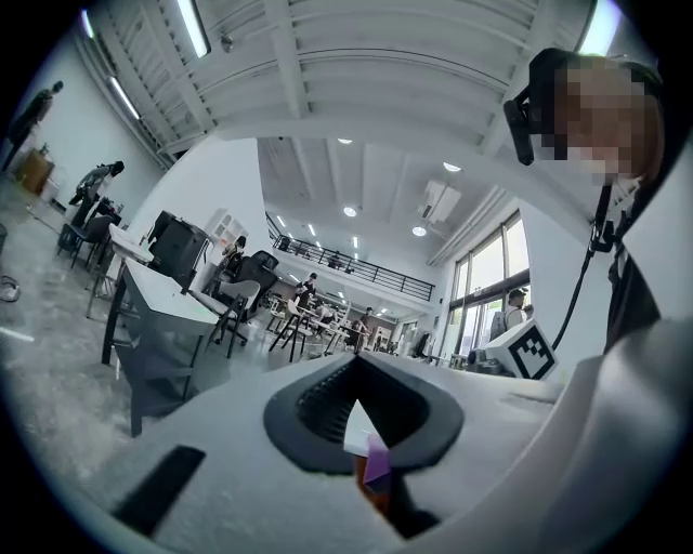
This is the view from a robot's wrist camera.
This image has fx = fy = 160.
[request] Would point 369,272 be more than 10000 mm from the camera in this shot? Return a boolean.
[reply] false
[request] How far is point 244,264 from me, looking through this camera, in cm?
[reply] about 158.7 cm
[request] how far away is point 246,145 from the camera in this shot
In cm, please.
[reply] about 267.5 cm
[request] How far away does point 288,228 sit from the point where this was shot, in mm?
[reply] about 7811 mm
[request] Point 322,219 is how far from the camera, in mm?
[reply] about 7587 mm
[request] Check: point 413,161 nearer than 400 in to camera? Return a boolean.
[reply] true
